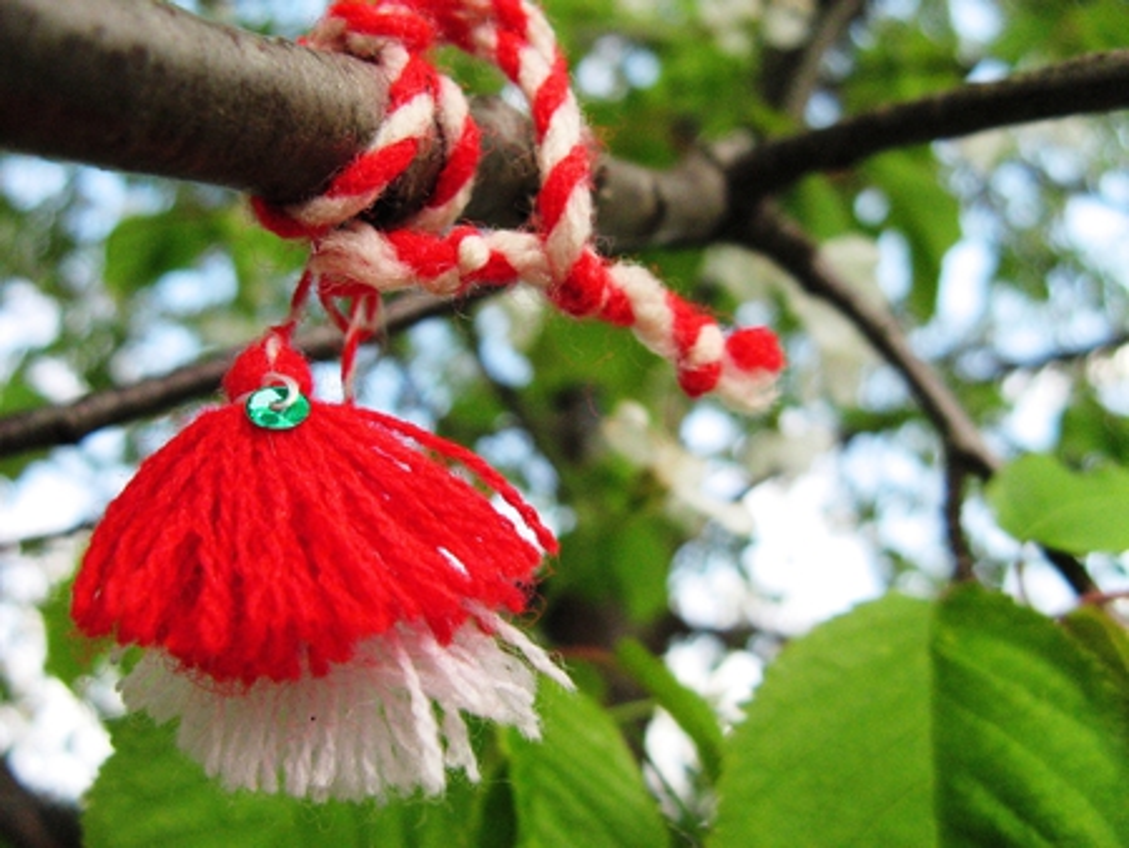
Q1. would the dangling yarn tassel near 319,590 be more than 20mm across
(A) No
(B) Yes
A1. B

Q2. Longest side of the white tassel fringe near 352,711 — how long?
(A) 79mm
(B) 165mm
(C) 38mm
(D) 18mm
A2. C

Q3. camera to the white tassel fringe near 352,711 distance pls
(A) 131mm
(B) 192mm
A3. A

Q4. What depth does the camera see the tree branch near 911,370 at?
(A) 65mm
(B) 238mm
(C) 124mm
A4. B

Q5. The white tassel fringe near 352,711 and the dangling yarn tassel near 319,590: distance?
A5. 12mm.

